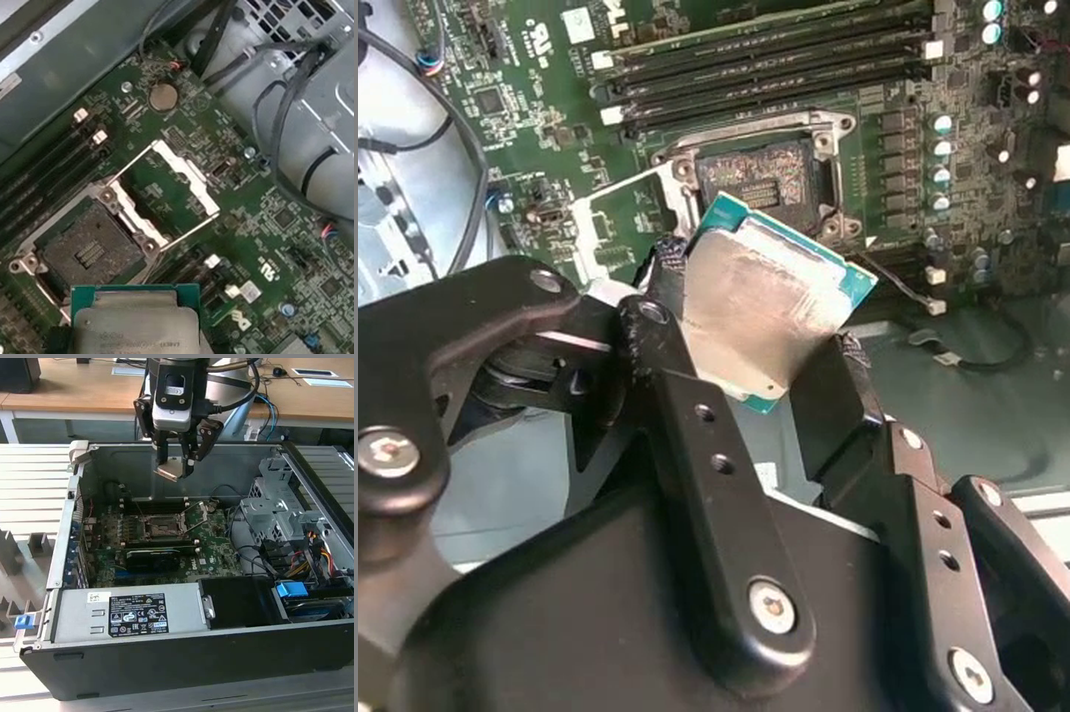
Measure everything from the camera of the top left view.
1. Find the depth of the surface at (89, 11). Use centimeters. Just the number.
21.8
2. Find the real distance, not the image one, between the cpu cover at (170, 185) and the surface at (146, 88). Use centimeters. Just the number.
7.3
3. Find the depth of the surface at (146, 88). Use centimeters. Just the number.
33.6
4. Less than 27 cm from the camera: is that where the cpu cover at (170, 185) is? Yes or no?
No
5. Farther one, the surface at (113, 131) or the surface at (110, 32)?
surface at (113, 131)
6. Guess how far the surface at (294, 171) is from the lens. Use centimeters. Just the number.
35.8
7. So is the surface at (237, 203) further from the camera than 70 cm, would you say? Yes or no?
No
